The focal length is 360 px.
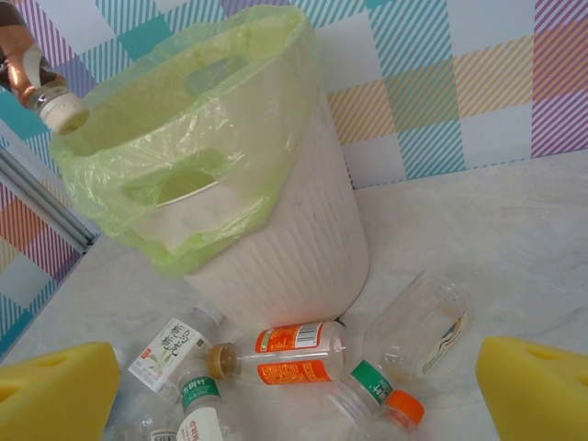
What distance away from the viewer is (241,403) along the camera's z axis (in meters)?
0.405

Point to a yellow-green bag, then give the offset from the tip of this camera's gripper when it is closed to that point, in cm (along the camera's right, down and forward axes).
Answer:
(184,137), offset (-7.2, -9.2, 14.9)

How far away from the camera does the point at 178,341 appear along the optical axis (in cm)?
44.3

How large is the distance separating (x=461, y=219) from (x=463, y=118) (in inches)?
5.70

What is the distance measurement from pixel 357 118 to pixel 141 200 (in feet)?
1.201

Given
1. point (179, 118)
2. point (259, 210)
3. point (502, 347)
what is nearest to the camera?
point (502, 347)

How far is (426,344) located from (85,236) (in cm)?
85.4

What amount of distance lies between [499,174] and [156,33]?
1.724 feet

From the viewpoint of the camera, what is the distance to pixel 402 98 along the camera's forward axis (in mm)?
503

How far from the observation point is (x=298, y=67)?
0.280m

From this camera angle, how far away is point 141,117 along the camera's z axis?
1.453ft

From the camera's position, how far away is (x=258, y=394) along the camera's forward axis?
40.6 cm

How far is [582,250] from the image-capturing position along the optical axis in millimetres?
382

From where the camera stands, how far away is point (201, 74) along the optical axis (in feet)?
1.504

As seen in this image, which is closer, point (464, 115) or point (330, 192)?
point (330, 192)

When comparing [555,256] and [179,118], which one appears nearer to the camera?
[179,118]

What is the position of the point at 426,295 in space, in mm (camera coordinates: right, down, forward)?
(137, 74, 360)

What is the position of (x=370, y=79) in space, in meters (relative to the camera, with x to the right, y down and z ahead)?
(0.111, -0.196, 0.494)

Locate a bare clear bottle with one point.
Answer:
(418, 325)
